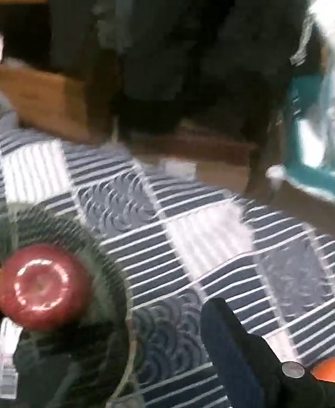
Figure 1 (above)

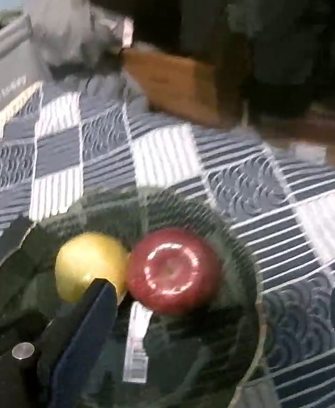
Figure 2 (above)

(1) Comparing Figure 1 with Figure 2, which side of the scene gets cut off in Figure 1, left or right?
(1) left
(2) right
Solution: (1) left
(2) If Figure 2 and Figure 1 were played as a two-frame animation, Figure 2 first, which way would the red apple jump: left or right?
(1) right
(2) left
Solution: (2) left
